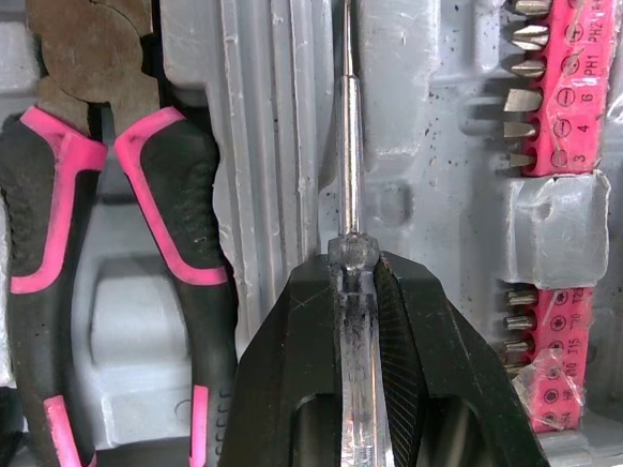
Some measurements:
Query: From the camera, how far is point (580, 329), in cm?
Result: 12
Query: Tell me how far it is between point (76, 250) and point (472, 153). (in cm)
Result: 10
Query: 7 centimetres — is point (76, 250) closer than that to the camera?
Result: no
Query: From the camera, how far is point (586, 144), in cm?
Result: 11
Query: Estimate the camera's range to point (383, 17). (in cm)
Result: 10
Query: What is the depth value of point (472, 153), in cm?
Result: 11
